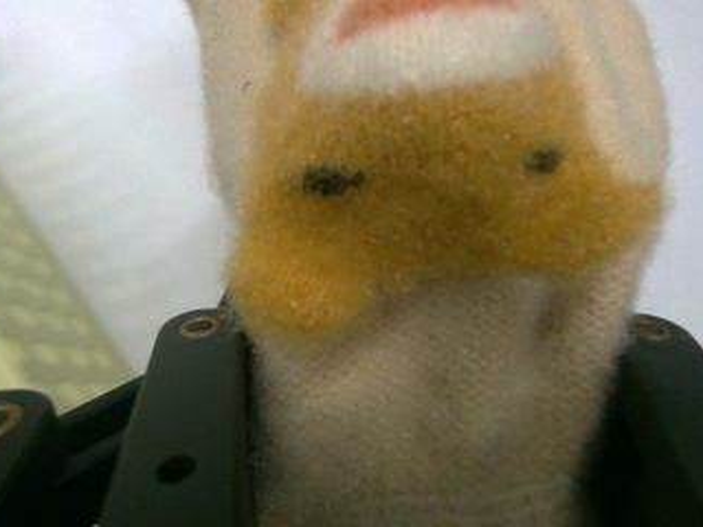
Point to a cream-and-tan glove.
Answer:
(438, 220)

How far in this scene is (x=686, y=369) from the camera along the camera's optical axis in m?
0.07

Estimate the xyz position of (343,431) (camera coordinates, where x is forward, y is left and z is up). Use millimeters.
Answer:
(69, 1, -24)

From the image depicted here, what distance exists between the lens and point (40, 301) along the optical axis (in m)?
0.17

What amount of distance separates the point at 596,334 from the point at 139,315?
0.607 ft

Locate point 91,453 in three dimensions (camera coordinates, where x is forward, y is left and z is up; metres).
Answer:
(0.067, 0.036, -0.026)

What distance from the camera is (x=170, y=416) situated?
61 mm

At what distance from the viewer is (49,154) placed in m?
0.22

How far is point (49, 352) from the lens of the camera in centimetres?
15.6

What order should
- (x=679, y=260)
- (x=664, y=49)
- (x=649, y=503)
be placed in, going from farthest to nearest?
(x=664, y=49)
(x=679, y=260)
(x=649, y=503)

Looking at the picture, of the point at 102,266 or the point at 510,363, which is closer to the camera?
the point at 510,363

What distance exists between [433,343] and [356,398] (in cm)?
1.4

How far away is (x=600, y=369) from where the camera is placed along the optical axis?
6.8cm

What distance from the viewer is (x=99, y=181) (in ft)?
0.71

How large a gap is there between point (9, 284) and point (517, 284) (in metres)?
0.17

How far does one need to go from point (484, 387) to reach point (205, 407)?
3.8 cm

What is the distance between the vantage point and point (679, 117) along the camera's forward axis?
21.8cm

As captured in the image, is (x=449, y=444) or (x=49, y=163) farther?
(x=49, y=163)
